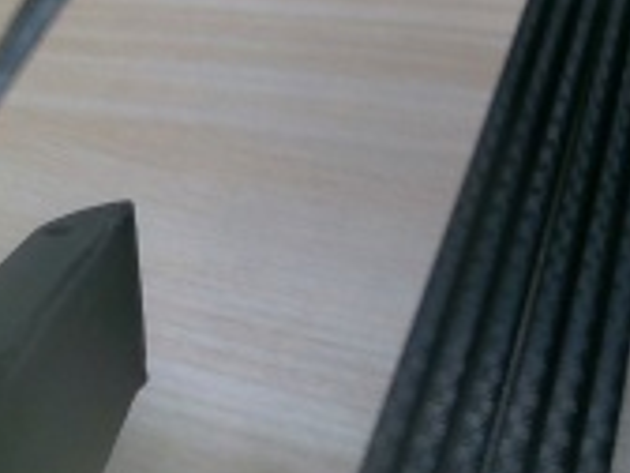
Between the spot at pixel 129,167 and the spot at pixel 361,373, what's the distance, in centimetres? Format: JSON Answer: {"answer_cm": 6.1}
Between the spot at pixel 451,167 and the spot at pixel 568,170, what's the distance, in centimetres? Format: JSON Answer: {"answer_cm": 2.0}
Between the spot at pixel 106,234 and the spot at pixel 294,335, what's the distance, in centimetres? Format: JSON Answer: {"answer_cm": 5.2}
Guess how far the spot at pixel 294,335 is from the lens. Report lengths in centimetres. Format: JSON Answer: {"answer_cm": 13.4}
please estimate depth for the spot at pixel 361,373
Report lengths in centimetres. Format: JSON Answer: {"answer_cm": 12.9}
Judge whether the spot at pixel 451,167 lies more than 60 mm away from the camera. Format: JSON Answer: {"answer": true}
